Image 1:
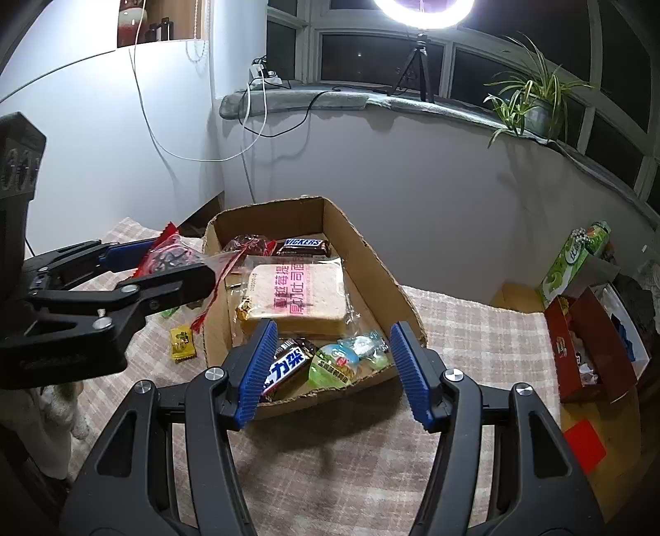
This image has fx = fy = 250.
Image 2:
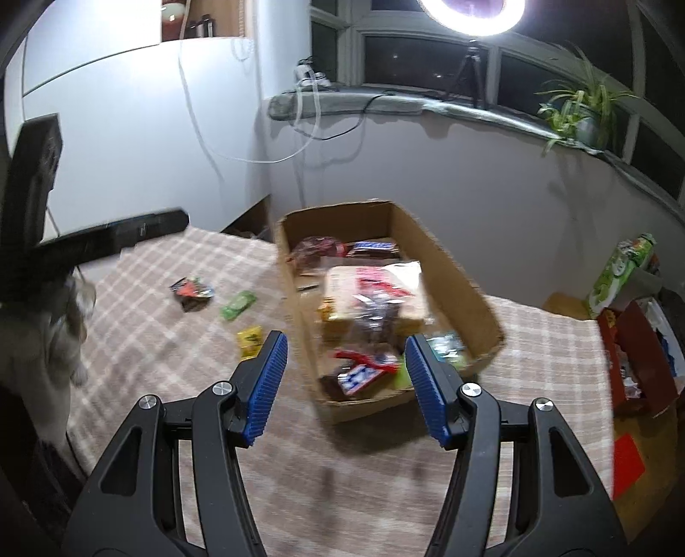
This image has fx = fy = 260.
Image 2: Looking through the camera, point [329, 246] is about 31.9 cm away.
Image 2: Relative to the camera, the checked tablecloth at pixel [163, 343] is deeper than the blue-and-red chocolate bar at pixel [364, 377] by 4.7 cm.
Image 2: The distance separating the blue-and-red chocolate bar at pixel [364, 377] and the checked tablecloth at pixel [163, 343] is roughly 23.4 cm.
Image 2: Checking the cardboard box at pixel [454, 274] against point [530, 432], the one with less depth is point [530, 432].
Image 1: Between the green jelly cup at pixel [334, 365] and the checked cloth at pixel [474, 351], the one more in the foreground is the green jelly cup.
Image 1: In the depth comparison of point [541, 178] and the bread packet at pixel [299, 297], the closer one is the bread packet at pixel [299, 297].
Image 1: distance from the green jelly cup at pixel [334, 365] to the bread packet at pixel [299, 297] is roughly 7.5 cm
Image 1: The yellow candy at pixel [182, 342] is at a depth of 22.3 cm.
